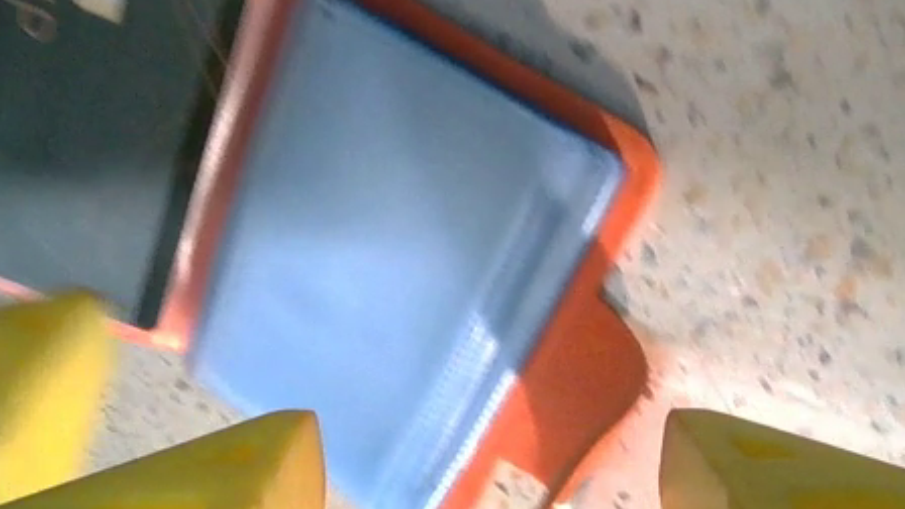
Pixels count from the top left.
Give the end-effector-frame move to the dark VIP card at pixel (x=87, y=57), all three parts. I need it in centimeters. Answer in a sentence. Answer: You'd move 7.8 cm left, 2.2 cm up and 7.7 cm forward.
